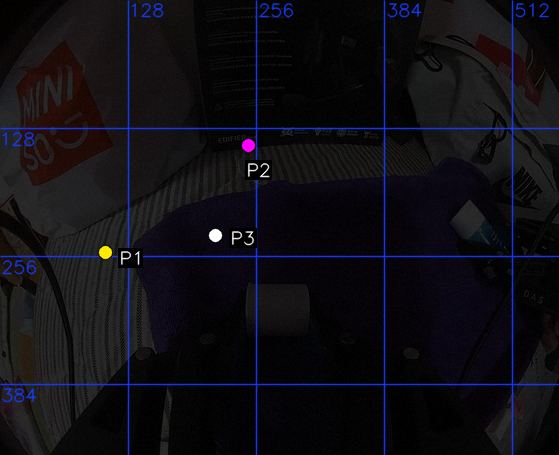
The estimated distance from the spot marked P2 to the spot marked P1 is 18 centimetres.
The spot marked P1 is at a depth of 14 centimetres.
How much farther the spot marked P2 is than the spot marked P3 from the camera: 8 centimetres.
